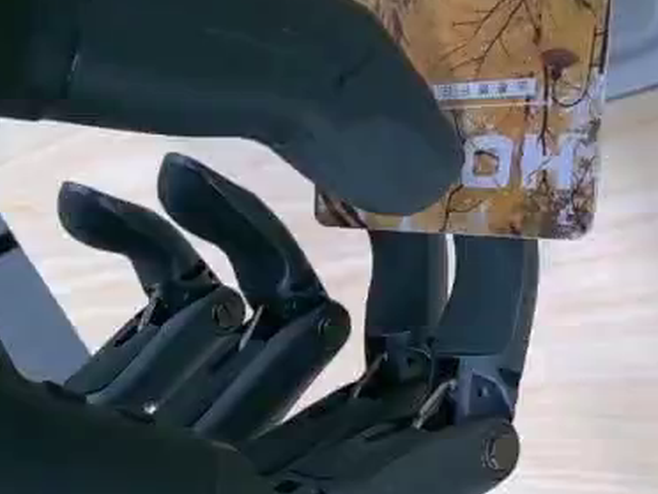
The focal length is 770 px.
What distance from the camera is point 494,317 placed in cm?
12.8

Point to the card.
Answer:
[480, 39]

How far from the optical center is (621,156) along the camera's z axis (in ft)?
0.52

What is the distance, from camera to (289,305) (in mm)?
162

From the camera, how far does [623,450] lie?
199mm

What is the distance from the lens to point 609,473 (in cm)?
20.6

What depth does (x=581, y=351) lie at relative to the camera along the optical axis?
19.1cm
